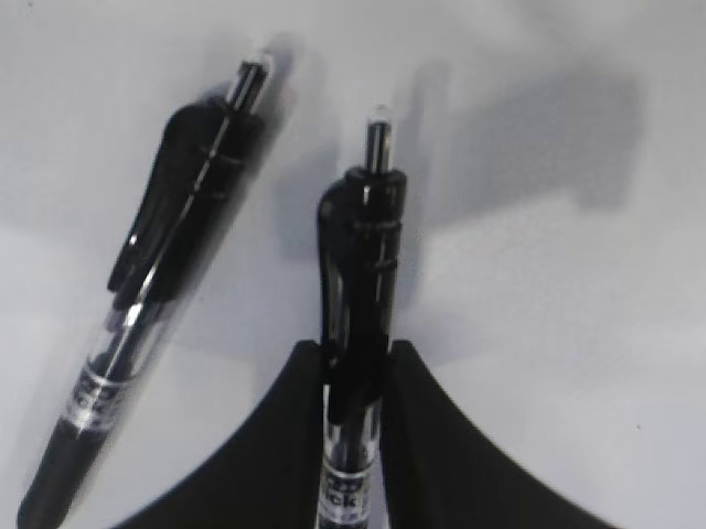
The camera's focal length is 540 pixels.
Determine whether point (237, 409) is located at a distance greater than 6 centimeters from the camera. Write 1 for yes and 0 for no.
1
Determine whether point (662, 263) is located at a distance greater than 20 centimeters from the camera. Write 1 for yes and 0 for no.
0
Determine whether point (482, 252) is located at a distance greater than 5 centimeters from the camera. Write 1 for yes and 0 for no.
1
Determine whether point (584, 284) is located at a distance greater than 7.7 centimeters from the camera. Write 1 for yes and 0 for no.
1
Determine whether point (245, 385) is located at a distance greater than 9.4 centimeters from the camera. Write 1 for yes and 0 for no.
1
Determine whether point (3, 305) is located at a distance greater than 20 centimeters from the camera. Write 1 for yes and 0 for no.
0
